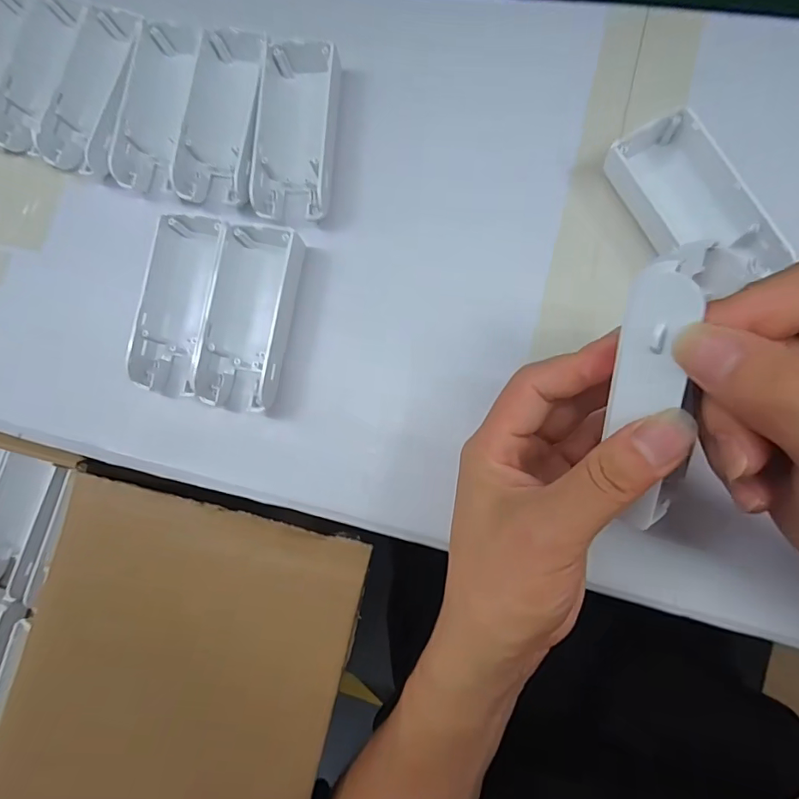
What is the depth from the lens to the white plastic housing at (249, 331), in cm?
29.6
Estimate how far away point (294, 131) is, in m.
0.296
